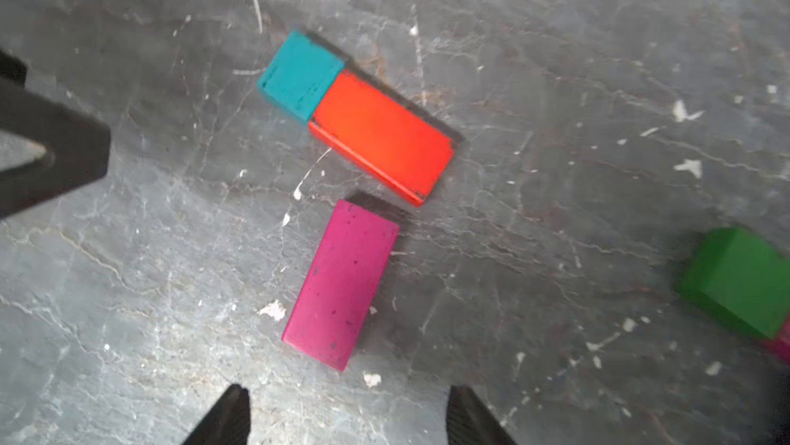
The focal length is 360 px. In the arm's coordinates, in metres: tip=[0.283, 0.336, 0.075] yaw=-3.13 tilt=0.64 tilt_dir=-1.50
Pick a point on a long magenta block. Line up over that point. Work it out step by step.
Long magenta block: pixel (340, 284)
Spot straight below the gripper: (361, 346)
Offset right in the image ≈ -0.008 m
Offset up in the image ≈ 0.026 m
Image right, in the arm's axes = (cos(yaw), sin(yaw)) = (cos(-3.13), sin(-3.13)) = (-1.000, -0.012)
Image up, in the arm's axes = (-sin(yaw), cos(yaw)) = (0.012, -1.000)
Move = offset right × image right + offset up × image up = -0.008 × (-1.000, -0.012) + 0.026 × (0.012, -1.000) = (0.008, -0.026) m
Goal = tip + move = (0.283, 0.336) + (0.008, -0.026) = (0.291, 0.310) m
Length of the move = √(0.008² + (-0.026)²) = 0.027 m
Lined up before the move (within 0.02 m)? 0.027 ≥ 0.02, so no
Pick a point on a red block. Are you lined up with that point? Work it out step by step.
Red block: pixel (383, 137)
Spot straight below the gripper: (361, 346)
Offset right in the image ≈ 0.010 m
Offset up in the image ≈ 0.084 m
Image right, in the arm's axes = (cos(yaw), sin(yaw)) = (cos(-3.13), sin(-3.13)) = (-1.000, -0.012)
Image up, in the arm's axes = (-sin(yaw), cos(yaw)) = (0.012, -1.000)
Move = offset right × image right + offset up × image up = 0.010 × (-1.000, -0.012) + 0.084 × (0.012, -1.000) = (-0.009, -0.084) m
Goal = tip + move = (0.283, 0.336) + (-0.009, -0.084) = (0.274, 0.252) m
Length of the move = √((-0.009)² + (-0.084)²) = 0.084 m
Lined up (within 0.02 m)? 0.084 ≥ 0.02, so no
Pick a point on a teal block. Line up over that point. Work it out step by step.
Teal block: pixel (302, 74)
Spot straight below the gripper: (361, 346)
Offset right in the image ≈ -0.027 m
Offset up in the image ≈ 0.111 m
Image right, in the arm's axes = (cos(yaw), sin(yaw)) = (cos(-3.13), sin(-3.13)) = (-1.000, -0.012)
Image up, in the arm's axes = (-sin(yaw), cos(yaw)) = (0.012, -1.000)
Move = offset right × image right + offset up × image up = -0.027 × (-1.000, -0.012) + 0.111 × (0.012, -1.000) = (0.028, -0.111) m
Goal = tip + move = (0.283, 0.336) + (0.028, -0.111) = (0.311, 0.225) m
Length of the move = √(0.028² + (-0.111)²) = 0.114 m
Lined up before the move (within 0.02 m)? 0.114 ≥ 0.02, so no
